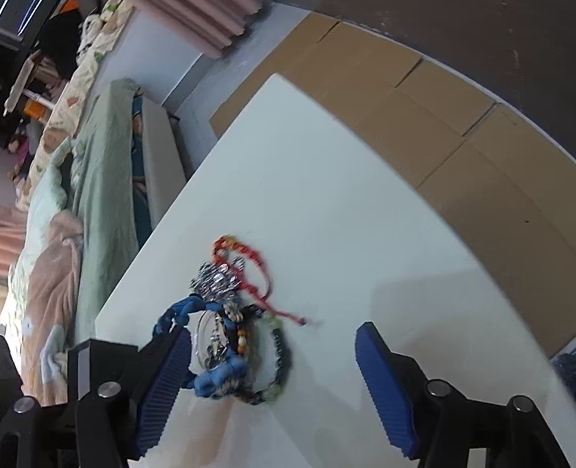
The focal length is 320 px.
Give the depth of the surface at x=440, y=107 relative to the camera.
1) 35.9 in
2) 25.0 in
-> 2
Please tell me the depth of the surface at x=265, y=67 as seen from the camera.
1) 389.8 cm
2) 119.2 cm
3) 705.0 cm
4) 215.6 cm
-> 2
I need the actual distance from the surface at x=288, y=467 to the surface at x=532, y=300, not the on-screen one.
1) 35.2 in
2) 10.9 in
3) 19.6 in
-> 3
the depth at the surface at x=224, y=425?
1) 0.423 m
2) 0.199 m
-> 2
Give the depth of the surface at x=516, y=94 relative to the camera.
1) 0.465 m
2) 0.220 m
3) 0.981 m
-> 1
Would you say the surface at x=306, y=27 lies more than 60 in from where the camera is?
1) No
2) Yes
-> 1
